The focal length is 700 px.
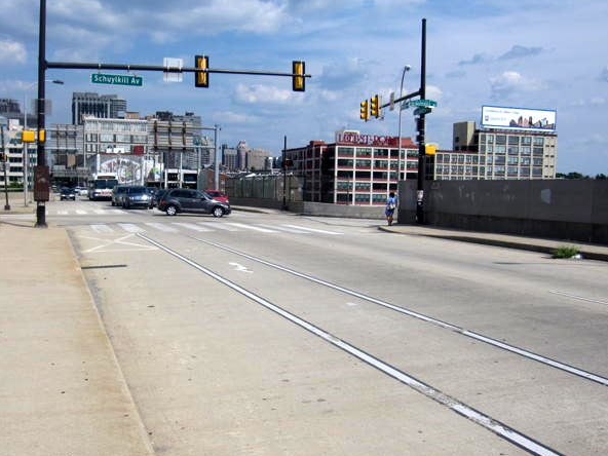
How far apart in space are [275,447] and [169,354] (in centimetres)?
321

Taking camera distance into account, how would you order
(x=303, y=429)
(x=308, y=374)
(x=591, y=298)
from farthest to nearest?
(x=591, y=298) → (x=308, y=374) → (x=303, y=429)

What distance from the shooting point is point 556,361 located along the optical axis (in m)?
8.07

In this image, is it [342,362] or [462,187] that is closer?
[342,362]

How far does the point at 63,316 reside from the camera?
9823 mm

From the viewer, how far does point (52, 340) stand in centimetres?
837

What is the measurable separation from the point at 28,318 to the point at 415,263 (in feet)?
35.3

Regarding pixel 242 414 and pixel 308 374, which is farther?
pixel 308 374

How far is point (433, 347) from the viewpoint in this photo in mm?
8598

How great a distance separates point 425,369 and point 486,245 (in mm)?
18082

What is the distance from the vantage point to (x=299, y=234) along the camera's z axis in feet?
91.9

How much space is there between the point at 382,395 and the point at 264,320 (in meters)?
3.78

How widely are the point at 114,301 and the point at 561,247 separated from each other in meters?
15.1

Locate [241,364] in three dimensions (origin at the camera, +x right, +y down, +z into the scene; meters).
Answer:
(-0.70, 1.52, 7.81)

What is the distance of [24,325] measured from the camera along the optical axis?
915 centimetres

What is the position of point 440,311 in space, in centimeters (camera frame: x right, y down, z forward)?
(211, 130, 1104)

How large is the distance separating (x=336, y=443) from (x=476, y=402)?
1698mm

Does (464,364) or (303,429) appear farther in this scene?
(464,364)

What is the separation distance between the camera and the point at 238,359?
315 inches

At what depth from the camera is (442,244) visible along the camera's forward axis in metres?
25.2

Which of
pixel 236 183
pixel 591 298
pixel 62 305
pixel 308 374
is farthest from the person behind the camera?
pixel 236 183

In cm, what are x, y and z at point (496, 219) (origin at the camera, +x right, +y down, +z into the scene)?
(786, -35, 2920)

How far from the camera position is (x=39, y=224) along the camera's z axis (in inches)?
1104
